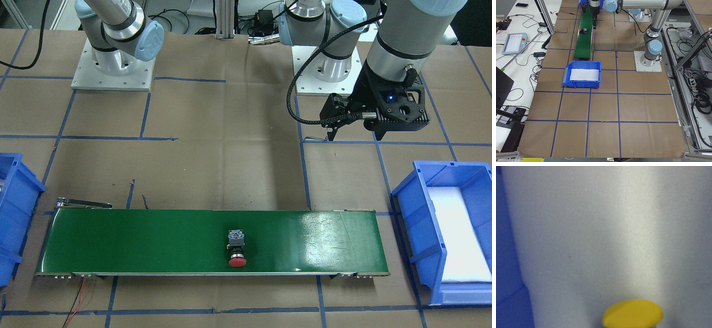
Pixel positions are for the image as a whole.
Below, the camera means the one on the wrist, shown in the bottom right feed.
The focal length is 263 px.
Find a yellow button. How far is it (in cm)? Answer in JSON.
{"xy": [631, 315], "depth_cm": 16.6}
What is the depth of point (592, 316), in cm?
18.8
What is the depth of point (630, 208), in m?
0.171
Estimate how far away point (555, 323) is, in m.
0.189
